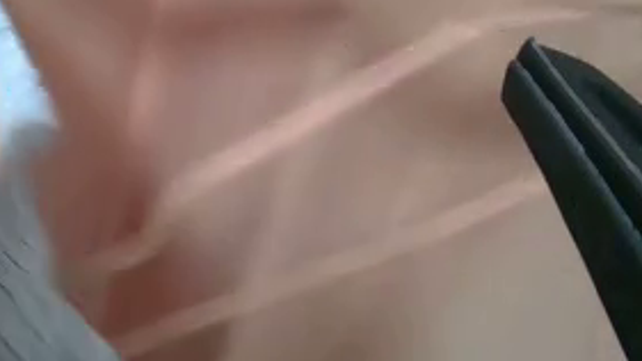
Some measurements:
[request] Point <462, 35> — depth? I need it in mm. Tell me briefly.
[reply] That's 438mm.
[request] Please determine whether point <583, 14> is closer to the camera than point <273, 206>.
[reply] yep
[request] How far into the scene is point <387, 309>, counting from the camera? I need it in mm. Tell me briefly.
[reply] Depth: 586mm.
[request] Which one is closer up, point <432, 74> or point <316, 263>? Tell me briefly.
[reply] That would be point <432, 74>.
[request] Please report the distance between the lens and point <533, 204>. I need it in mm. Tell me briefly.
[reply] 529mm, roughly.
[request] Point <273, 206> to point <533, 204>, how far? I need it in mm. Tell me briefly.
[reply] Straight line: 173mm.
